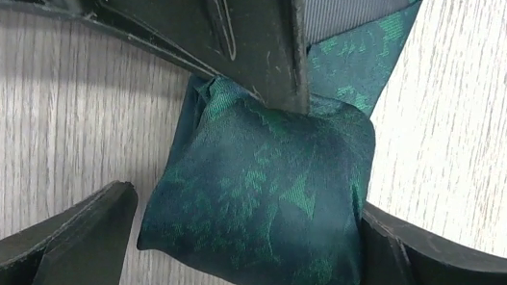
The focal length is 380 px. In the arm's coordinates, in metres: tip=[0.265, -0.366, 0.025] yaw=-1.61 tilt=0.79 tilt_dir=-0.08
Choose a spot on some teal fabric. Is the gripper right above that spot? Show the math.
Teal fabric: at (257, 200)
Where the gripper would land: (227, 191)
Error right in the image: about 0.007 m
Error up in the image: about 0.006 m (as if seen from straight overhead; perspective puts the point's pixel below the landing spot)
Image right, in the arm's axes = (cos(yaw), sin(yaw)) = (cos(-1.61), sin(-1.61)) = (-0.039, -0.999)
Image up, in the arm's axes = (-sin(yaw), cos(yaw)) = (0.999, -0.039)
Move = error right * image right + error up * image up = 0.007 * (-0.039, -0.999) + 0.006 * (0.999, -0.039) = (0.006, -0.007) m
Target = tip + move = (0.265, -0.366) + (0.006, -0.007) = (0.271, -0.373) m
Length of the move = sqrt(0.006^2 + (-0.007)^2) = 0.009 m
Lined up (within 0.02 m)? 0.009 < 0.02, so yes
